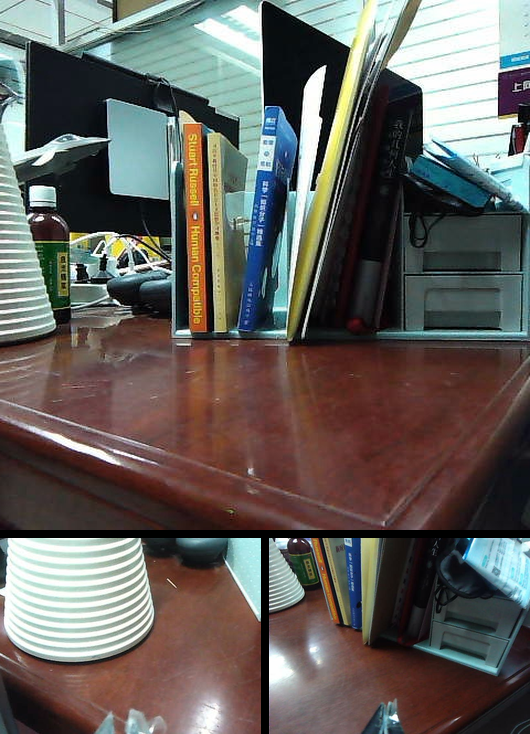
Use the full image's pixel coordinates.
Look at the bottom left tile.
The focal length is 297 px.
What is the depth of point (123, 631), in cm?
30.4
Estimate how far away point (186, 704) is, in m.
0.263
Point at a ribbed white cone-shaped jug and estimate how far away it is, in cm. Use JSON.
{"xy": [74, 556], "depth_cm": 26.2}
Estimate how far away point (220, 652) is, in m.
0.324
